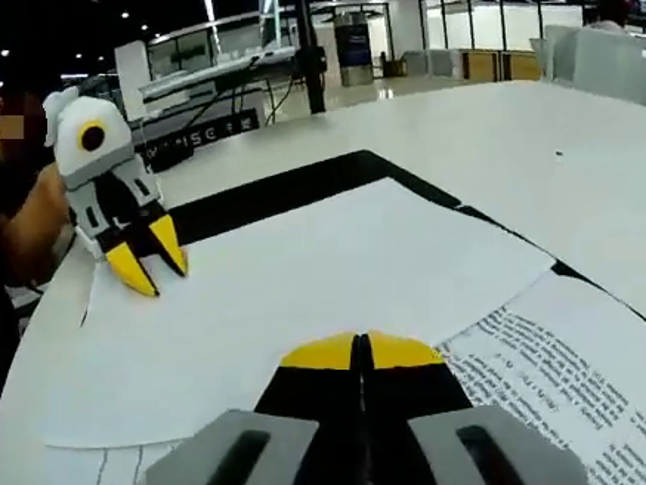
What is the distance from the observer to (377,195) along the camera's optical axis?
267 mm

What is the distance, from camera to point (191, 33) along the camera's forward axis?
4.751 m

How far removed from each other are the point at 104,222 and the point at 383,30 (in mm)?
6070

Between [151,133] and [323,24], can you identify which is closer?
[151,133]

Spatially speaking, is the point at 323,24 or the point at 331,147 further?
the point at 323,24

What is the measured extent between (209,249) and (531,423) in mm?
241

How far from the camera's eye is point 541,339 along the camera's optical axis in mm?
104

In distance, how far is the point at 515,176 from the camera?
247 mm

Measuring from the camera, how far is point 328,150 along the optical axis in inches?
16.12

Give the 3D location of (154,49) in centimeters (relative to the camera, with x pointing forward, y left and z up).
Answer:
(476.5, 363.0, 372.0)

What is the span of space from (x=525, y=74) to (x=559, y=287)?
18.594 ft

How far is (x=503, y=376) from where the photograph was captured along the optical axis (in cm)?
9.7

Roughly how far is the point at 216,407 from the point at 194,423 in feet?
0.044

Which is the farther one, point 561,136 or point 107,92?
point 107,92

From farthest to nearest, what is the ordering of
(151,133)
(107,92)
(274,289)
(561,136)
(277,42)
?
(107,92)
(151,133)
(277,42)
(561,136)
(274,289)

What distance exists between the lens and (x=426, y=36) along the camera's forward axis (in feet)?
15.129

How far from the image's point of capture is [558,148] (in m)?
0.281

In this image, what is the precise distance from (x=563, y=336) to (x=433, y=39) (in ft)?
20.315

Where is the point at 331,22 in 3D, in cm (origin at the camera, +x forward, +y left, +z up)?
(468.5, -5.5, 401.2)

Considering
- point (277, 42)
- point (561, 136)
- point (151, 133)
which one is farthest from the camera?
point (151, 133)

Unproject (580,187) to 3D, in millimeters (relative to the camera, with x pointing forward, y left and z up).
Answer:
(205, -230, 42)

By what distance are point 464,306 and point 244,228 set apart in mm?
191

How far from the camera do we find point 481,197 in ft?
0.757
